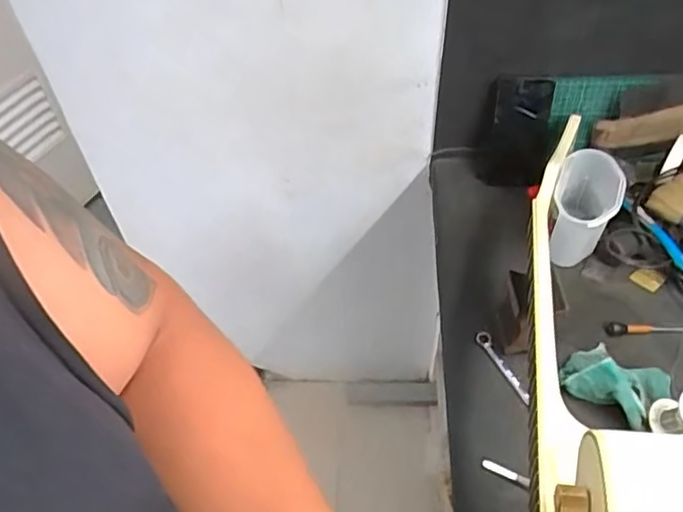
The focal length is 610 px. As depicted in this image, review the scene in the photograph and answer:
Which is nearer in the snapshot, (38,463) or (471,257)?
(38,463)

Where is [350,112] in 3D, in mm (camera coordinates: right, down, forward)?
(15, -239, 1008)

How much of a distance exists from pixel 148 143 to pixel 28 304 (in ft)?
3.03

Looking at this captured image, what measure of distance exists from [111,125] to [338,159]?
40.2 centimetres

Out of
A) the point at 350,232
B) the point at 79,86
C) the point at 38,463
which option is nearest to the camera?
the point at 38,463

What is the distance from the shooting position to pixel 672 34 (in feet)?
2.66

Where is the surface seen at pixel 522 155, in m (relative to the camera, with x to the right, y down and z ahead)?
(0.286, -0.159, 0.949)

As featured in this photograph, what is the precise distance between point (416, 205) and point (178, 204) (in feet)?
2.02

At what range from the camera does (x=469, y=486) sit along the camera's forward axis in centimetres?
66.6

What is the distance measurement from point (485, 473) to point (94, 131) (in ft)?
2.83

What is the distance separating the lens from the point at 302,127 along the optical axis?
1.07 meters

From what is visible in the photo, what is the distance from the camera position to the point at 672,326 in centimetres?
74.9

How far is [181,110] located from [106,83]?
0.12m

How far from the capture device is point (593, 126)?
89.5 cm

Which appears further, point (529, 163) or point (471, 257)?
point (529, 163)

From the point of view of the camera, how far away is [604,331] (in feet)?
2.47

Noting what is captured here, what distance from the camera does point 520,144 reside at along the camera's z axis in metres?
0.97

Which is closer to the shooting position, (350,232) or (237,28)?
(237,28)

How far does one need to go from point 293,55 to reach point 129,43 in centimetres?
25.3

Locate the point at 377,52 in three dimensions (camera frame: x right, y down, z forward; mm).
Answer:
(54, -304, 903)

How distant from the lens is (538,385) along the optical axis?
0.54m

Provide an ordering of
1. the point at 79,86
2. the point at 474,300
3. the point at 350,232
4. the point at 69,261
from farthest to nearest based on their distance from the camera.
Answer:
the point at 350,232
the point at 79,86
the point at 474,300
the point at 69,261

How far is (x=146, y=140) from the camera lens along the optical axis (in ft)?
3.62
